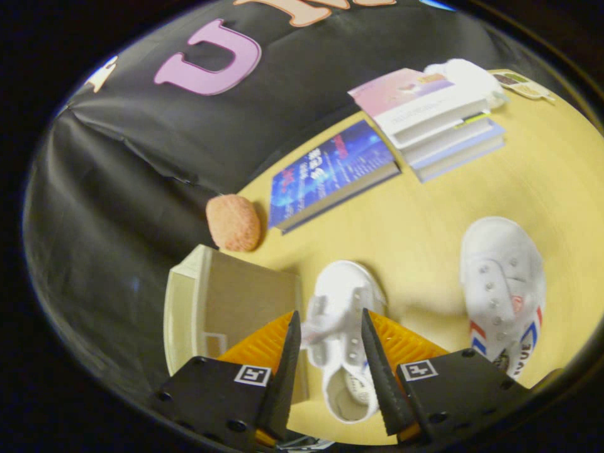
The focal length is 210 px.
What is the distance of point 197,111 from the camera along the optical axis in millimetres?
506

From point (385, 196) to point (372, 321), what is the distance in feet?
0.742

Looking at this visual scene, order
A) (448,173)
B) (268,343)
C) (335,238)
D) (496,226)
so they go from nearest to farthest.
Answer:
(268,343) → (496,226) → (448,173) → (335,238)

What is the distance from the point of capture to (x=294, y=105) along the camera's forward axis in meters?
0.514

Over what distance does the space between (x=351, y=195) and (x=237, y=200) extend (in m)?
0.278

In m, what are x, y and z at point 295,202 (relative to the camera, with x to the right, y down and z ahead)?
(-0.013, -0.051, 0.374)

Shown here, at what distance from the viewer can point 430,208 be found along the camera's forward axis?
229 mm

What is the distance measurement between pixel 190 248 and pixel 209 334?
1.893 feet

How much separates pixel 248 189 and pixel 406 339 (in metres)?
0.671

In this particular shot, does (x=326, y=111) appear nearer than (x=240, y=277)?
No

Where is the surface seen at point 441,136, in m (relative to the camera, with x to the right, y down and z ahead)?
(0.170, -0.135, 0.193)

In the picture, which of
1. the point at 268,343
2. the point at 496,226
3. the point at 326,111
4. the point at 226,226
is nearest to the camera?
the point at 268,343

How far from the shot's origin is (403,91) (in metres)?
0.230

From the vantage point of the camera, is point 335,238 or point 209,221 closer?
point 335,238

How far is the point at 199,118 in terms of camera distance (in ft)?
1.739

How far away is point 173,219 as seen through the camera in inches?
25.68

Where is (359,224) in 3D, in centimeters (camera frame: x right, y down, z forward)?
(8.4, -0.3, 29.6)

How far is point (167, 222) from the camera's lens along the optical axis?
636 millimetres

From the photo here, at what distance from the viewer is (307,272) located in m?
0.324

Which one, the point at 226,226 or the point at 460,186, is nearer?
the point at 460,186

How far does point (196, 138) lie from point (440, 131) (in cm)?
70.8

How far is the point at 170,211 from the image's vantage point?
64.9 cm

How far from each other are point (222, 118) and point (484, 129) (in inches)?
26.62
